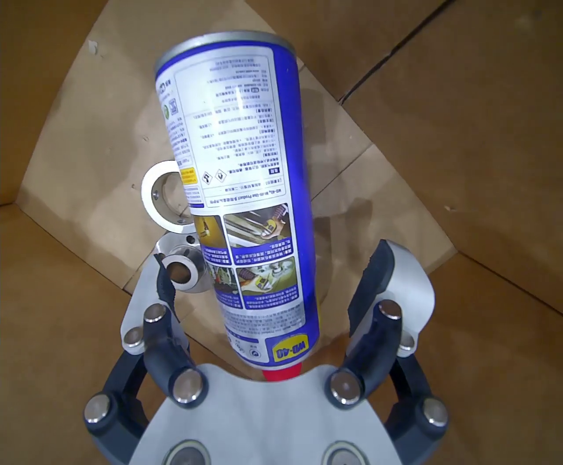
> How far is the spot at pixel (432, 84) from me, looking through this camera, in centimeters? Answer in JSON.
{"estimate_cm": 6.0}
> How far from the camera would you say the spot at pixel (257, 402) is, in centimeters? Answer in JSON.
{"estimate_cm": 5.6}
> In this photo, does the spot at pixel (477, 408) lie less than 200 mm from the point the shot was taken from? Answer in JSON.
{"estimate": true}
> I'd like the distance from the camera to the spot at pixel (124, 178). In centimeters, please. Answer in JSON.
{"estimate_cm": 15.4}
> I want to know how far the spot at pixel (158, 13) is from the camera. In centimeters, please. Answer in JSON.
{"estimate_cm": 11.7}
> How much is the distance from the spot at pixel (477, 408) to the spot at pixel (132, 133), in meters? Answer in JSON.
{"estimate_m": 0.253}
